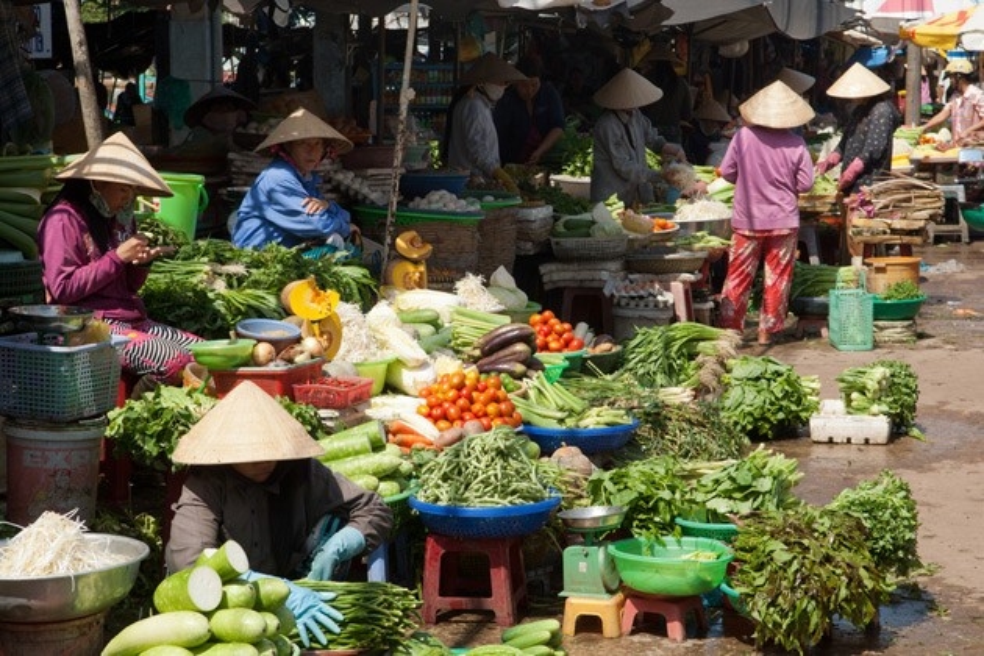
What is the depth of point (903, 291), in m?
14.586
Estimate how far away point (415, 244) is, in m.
10.695
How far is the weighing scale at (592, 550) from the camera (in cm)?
700.8
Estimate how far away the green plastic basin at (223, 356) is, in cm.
733.2
